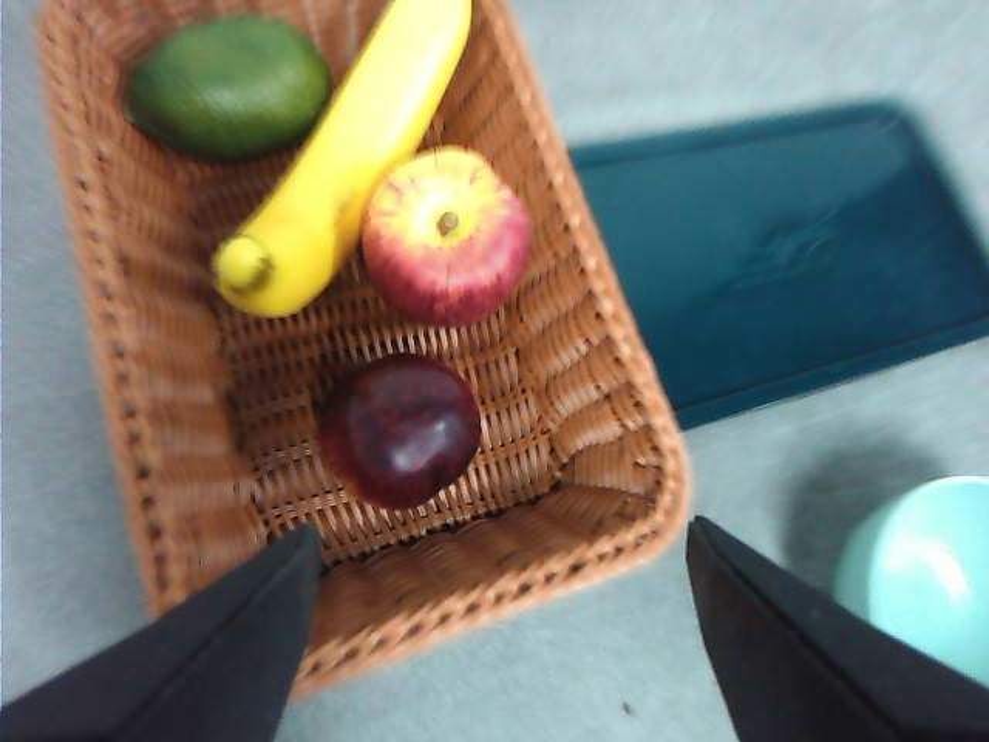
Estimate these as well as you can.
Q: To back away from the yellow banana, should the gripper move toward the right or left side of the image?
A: Right.
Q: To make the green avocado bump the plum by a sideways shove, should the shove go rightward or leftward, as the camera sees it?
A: Rightward.
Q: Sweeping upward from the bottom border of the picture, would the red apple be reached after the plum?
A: Yes.
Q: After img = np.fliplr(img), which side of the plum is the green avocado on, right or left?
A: Right.
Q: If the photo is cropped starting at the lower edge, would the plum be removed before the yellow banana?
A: Yes.
